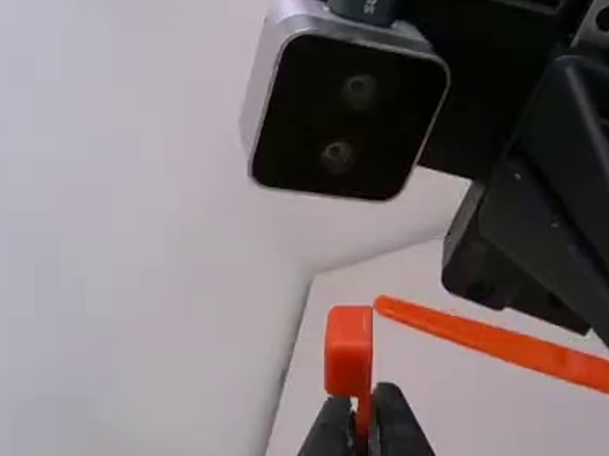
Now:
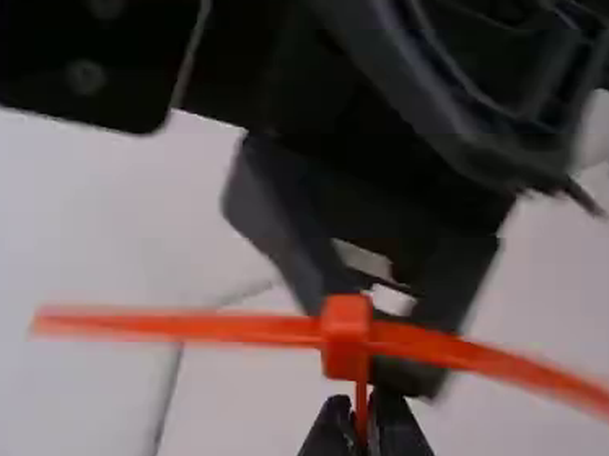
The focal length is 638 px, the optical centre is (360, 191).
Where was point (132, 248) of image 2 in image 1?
[264, 201]
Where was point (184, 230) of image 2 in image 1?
hidden
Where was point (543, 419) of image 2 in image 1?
out of view
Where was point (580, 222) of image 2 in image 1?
out of view
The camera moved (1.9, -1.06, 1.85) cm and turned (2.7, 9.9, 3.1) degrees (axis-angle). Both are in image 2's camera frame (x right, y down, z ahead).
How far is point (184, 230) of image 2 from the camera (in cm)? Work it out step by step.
Same point in image 1: hidden, so can't triangulate
Estimated depth ~ 96.0 cm
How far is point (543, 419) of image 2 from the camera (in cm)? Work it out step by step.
Same point in image 1: out of view, so can't triangulate
Estimated depth ~ 59.4 cm
